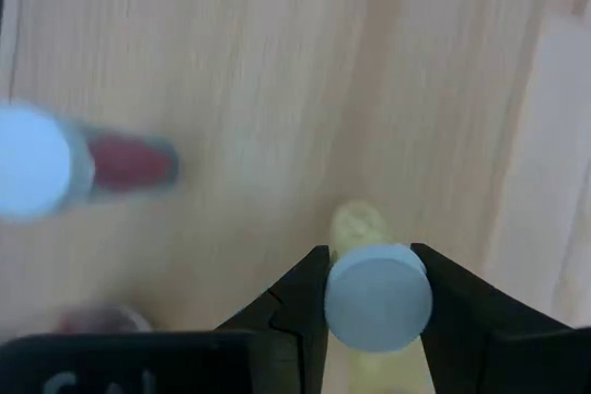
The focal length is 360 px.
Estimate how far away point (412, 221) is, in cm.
14.2
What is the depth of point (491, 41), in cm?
13.6
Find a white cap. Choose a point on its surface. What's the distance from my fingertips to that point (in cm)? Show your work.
Where the fingertips would meet: pixel (367, 262), depth ≈ 11.0 cm
White cap: pixel (379, 289), depth ≈ 8.1 cm
Forward = object depth - fingertip depth = 8.1 - 11.0 = -2.9 cm
Right of the fingertips ≈ 0.0 cm
Down from the fingertips ≈ 0.1 cm
Distance = sqrt(forward^2 + right^2 + down^2) = sqrt((-2.9)^2 + 0.0^2 + 0.1^2) = 2.9 cm
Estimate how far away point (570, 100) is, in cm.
18.3
